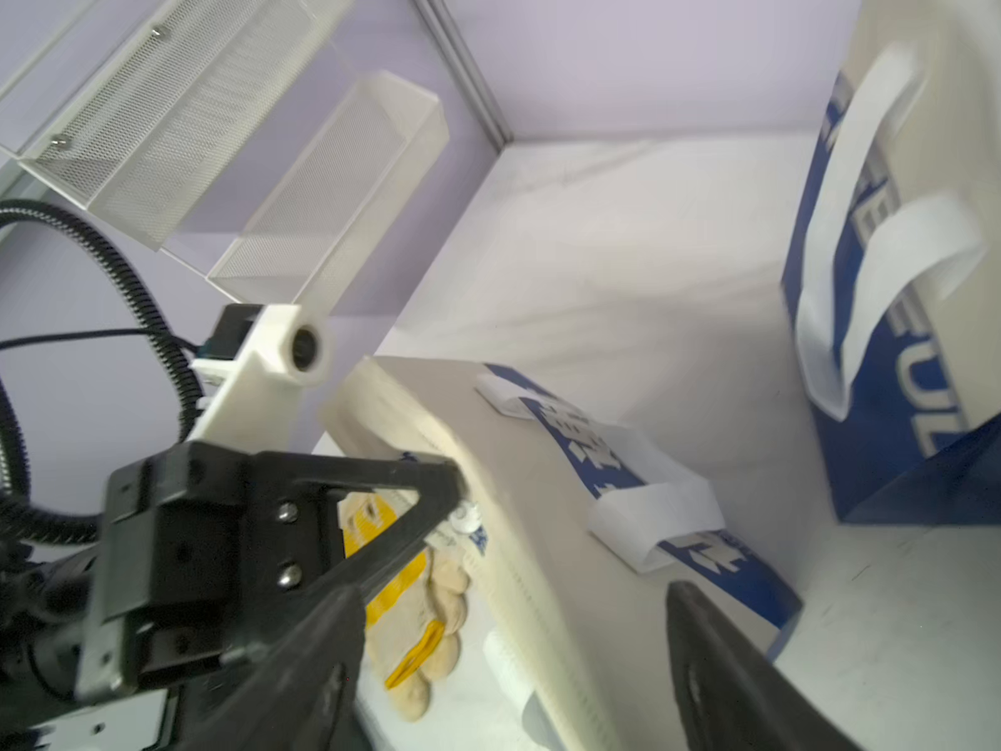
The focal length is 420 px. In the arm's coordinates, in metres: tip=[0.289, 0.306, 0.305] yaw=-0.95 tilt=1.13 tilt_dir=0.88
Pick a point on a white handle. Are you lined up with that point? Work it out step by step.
White handle: at (927, 238)
Going straight down, the gripper lands at: (607, 631)
Offset right in the image ≈ 0.133 m
Offset up in the image ≈ 0.109 m
Image right, in the arm's axes = (cos(yaw), sin(yaw)) = (cos(-0.95), sin(-0.95)) = (0.582, -0.813)
Image up, in the arm's axes = (-sin(yaw), cos(yaw)) = (0.813, 0.582)
Move = offset right × image right + offset up × image up = 0.133 × (0.582, -0.813) + 0.109 × (0.813, 0.582) = (0.166, -0.045) m
Target = tip + move = (0.289, 0.306) + (0.166, -0.045) = (0.455, 0.261) m
Distance to move = √(0.166² + (-0.045)²) = 0.172 m
Lined up (within 0.02 m)? 0.172 ≥ 0.02, so no
